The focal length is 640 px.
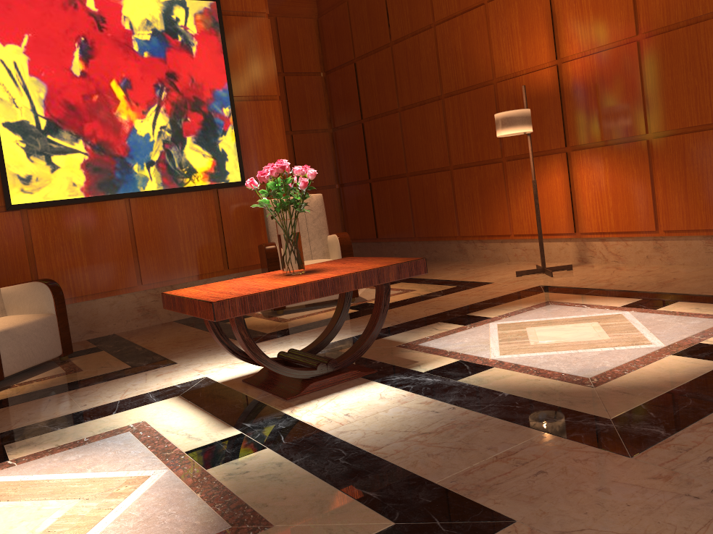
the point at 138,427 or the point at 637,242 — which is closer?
the point at 138,427

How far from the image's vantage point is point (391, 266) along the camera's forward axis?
319 centimetres

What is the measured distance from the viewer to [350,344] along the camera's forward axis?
155 inches

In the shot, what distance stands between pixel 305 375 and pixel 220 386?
563mm

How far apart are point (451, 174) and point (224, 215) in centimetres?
271

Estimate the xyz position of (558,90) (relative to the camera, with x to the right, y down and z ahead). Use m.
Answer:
(1.85, -1.62, 5.83)

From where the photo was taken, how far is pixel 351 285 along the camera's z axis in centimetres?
306

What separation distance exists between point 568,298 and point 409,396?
2.09 metres

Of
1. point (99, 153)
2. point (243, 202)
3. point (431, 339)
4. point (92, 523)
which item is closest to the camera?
point (92, 523)

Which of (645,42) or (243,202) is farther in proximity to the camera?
(243,202)

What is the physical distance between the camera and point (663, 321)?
11.6 feet

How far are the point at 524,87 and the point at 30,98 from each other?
4.05 metres

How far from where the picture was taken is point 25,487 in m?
2.37

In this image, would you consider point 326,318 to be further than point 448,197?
No

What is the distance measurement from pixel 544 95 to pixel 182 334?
3900 mm

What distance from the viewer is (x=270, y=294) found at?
9.28ft

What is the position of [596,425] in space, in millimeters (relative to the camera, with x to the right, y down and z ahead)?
(835, 549, 2262)

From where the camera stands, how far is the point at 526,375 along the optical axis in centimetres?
290

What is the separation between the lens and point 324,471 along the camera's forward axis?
7.13ft

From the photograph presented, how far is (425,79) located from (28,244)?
4.51 m

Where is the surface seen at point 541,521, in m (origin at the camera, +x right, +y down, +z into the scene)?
(0.48, 0.66, 1.70)

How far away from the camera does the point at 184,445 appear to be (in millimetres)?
2589

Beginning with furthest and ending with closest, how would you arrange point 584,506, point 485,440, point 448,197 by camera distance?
point 448,197
point 485,440
point 584,506
